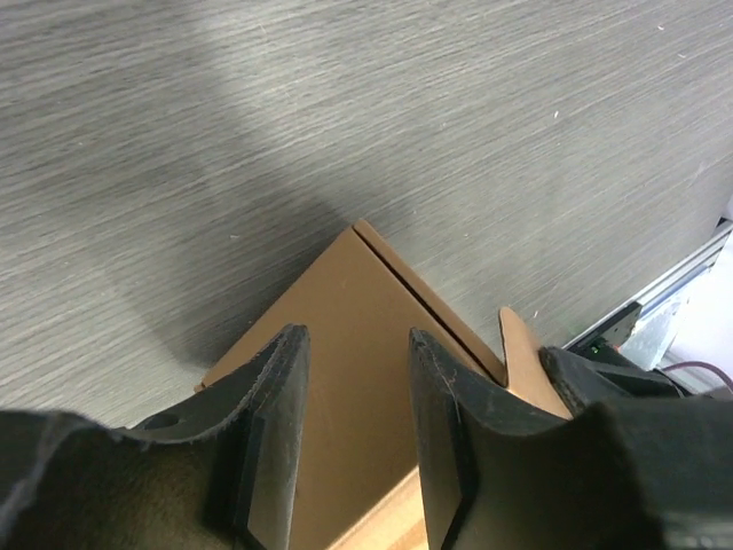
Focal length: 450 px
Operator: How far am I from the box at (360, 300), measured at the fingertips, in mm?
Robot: 35 millimetres
